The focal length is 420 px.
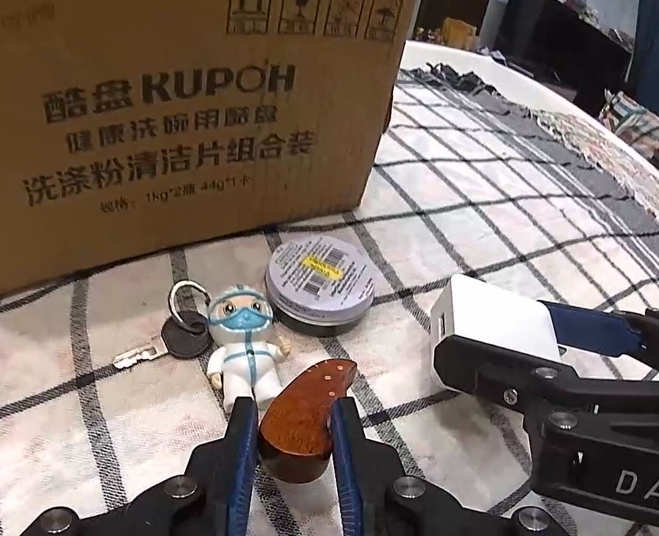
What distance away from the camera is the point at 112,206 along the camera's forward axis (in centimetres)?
16.3

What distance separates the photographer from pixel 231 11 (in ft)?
0.431

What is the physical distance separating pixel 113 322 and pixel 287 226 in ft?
0.358

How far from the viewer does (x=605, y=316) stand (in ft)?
0.504

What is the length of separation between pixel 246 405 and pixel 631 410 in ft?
0.352

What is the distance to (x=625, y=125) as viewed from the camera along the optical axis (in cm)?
83.3

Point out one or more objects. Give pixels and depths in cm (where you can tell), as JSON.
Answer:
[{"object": "round tin", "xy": [320, 289], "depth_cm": 17.6}, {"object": "key", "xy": [164, 343], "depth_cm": 15.9}, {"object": "masked doll keyring", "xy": [246, 343]}, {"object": "cardboard box", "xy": [144, 118], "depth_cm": 14.4}]

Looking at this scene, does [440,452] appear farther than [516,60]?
No

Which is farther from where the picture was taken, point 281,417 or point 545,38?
point 545,38

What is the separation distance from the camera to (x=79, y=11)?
0.101 meters

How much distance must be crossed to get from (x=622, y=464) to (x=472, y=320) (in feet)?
0.298

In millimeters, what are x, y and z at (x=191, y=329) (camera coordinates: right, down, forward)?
(-57, 25, 164)

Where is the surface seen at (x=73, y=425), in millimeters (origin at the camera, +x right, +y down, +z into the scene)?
(-97, 58, 127)

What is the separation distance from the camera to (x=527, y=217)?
0.306m

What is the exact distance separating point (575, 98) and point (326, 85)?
4223 mm

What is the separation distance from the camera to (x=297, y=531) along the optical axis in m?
0.120

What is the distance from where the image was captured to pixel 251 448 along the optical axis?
0.312 feet

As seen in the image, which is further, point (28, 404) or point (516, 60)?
point (516, 60)
